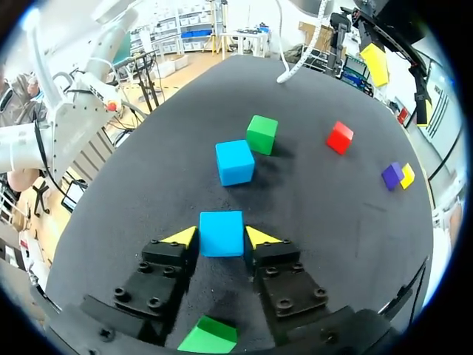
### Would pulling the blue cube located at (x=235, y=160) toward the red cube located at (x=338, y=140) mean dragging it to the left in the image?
no

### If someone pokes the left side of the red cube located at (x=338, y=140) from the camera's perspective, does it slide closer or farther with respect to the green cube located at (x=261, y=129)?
farther

